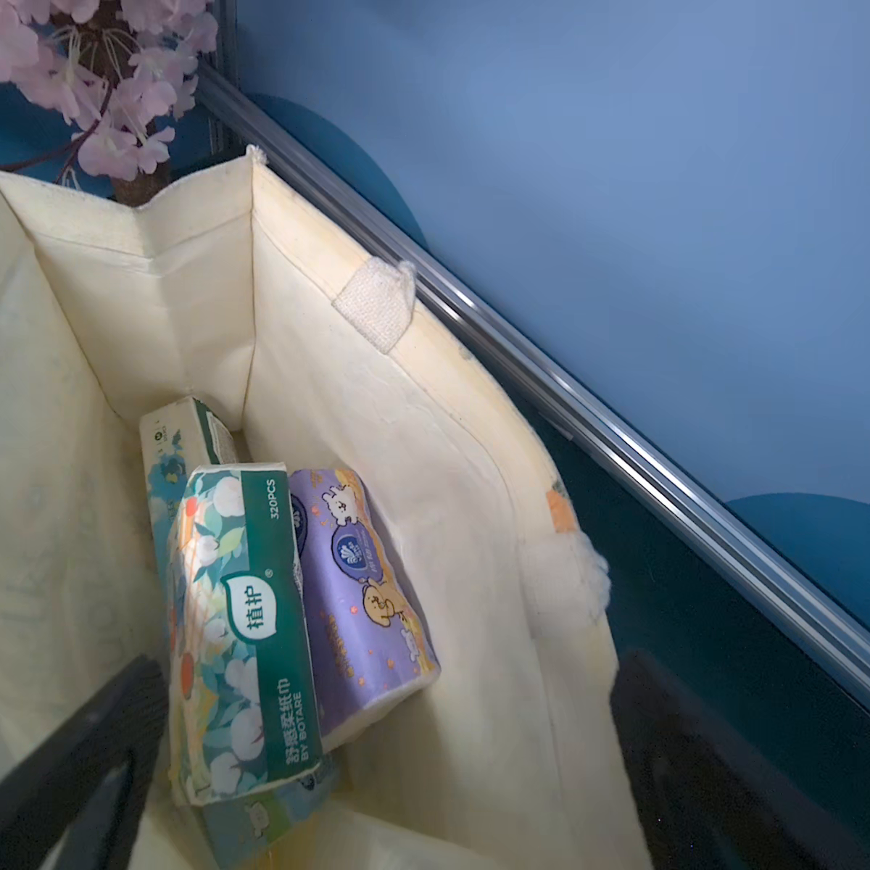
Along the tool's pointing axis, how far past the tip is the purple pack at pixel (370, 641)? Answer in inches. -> 4.4
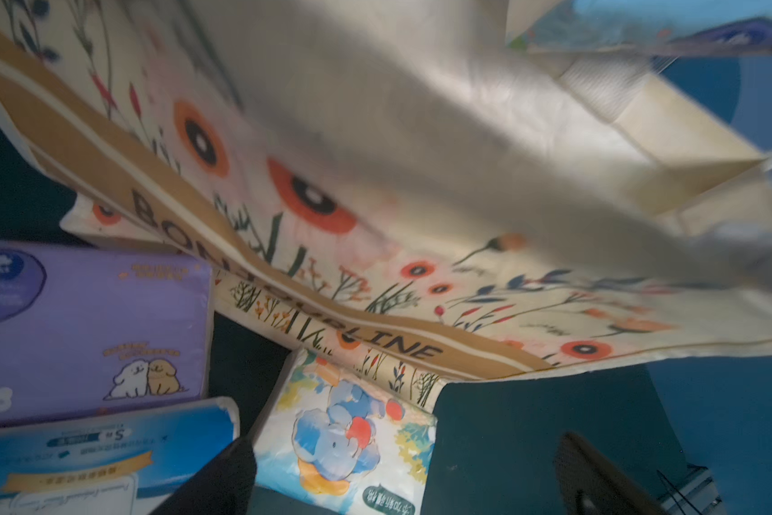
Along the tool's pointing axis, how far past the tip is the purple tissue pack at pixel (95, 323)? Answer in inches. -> 3.1
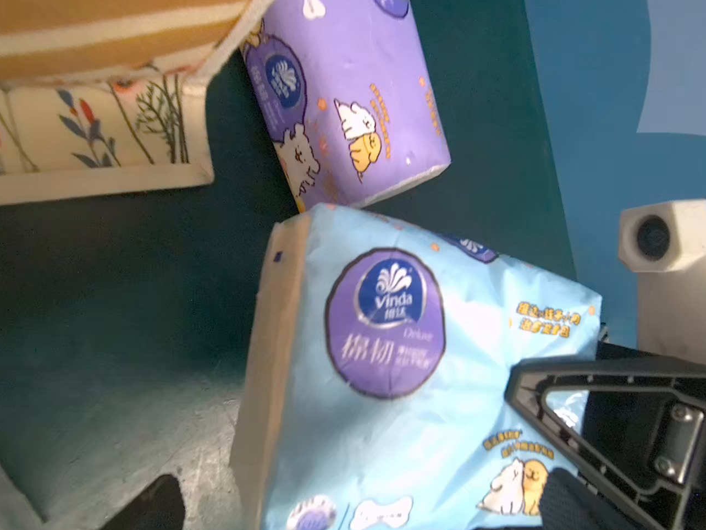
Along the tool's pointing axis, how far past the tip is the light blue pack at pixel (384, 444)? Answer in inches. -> 0.7
